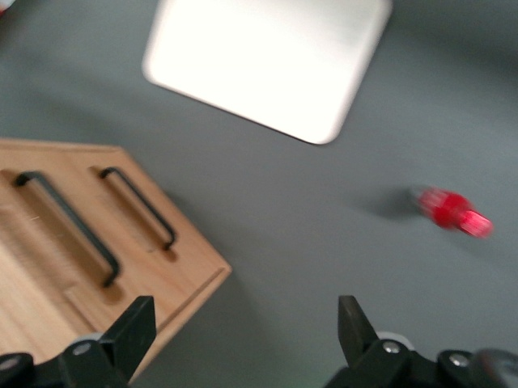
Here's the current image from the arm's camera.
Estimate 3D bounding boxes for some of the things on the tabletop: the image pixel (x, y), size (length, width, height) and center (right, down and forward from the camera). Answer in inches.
red bottle: [447, 209], [2.0, 1.9, 6.0], [10.6, 0.8, 17.5] in

